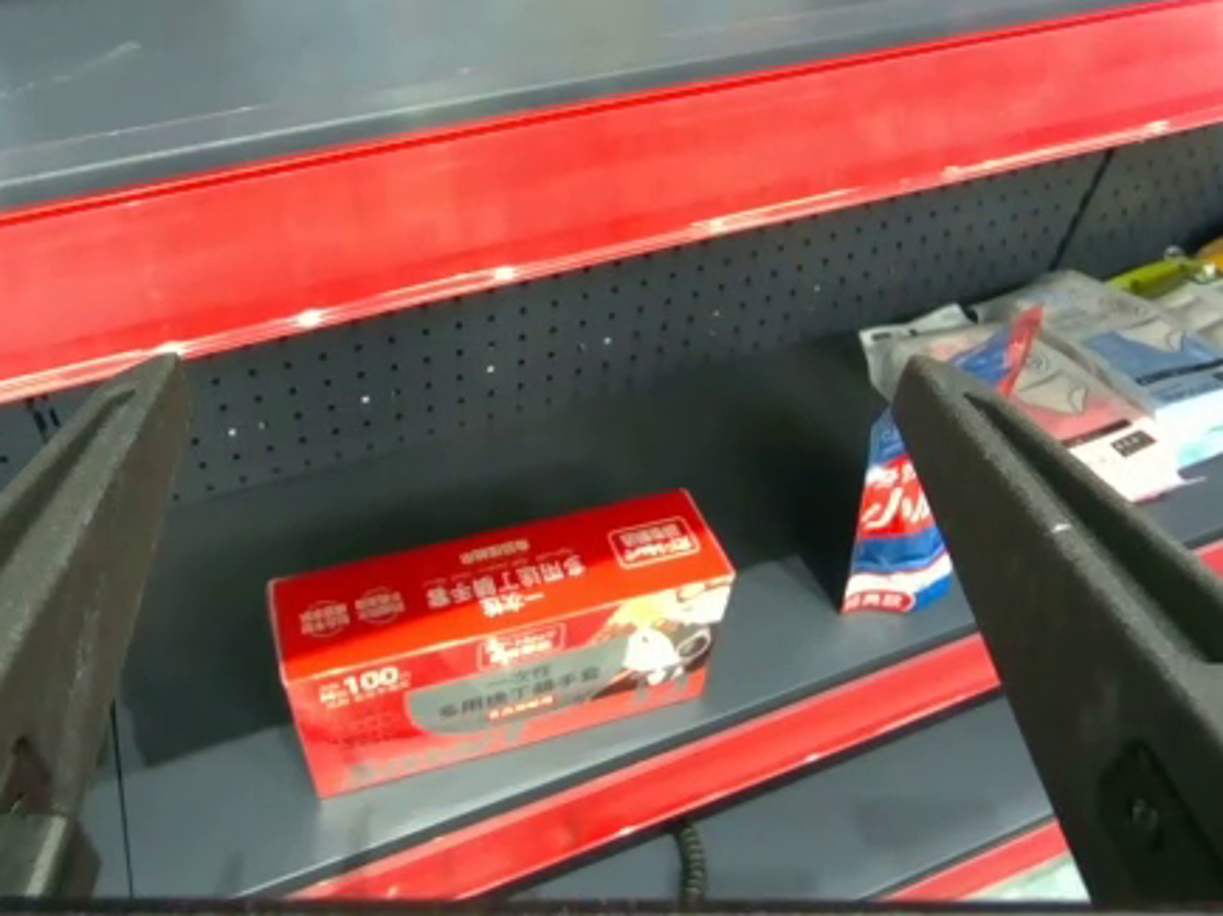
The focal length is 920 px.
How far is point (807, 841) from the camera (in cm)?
87.2
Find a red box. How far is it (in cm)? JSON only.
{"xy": [483, 644], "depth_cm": 45.9}
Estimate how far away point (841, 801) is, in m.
0.899
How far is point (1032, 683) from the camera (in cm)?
9.9
